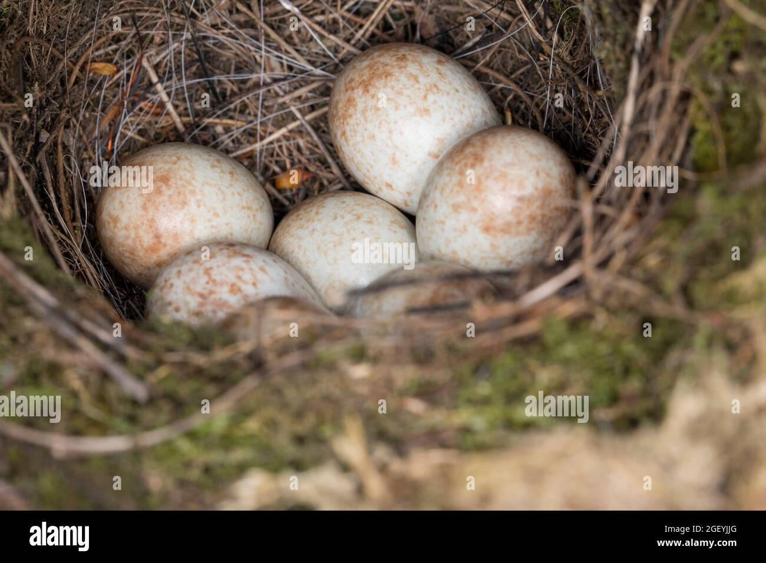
approx. length of the cluster of eggs:
0.05 m.
the cluster of eggs distance from viewpoint:
0.12 m.
